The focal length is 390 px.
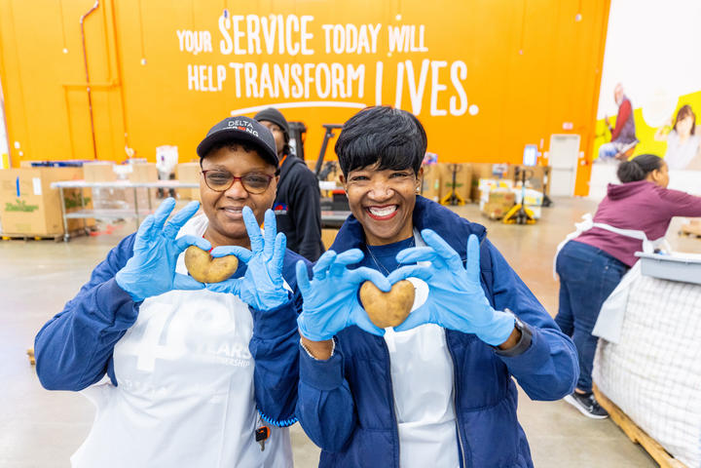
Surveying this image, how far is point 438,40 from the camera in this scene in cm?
1014

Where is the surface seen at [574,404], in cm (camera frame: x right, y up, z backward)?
(141, -107, -246)

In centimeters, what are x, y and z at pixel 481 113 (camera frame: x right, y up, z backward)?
(362, 332, -1078)

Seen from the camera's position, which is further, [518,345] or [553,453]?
[553,453]

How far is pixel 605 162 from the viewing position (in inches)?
401

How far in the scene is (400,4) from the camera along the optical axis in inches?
391

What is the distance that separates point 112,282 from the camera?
872 mm

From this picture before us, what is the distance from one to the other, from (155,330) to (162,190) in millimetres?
9496

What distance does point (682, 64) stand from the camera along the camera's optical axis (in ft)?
20.5

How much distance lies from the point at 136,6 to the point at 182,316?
39.7 ft

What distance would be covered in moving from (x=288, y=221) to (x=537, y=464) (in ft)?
6.32

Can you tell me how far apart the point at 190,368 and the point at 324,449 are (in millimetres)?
406

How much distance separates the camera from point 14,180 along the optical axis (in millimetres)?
6090

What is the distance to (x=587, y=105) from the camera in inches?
423

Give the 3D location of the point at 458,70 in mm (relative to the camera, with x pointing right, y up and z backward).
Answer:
(2859, 4334, -10367)

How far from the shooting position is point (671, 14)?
6.61 m

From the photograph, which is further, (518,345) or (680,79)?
(680,79)

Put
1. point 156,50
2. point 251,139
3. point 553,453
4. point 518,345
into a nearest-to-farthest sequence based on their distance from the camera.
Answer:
1. point 518,345
2. point 251,139
3. point 553,453
4. point 156,50

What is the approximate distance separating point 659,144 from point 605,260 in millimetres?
6568

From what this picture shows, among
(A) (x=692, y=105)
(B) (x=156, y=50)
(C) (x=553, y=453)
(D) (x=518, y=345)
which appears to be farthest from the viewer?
(B) (x=156, y=50)

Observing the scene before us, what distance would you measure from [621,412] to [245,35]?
1089 centimetres

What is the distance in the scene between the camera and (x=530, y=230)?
7.22 m

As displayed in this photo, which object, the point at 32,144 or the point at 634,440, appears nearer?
the point at 634,440
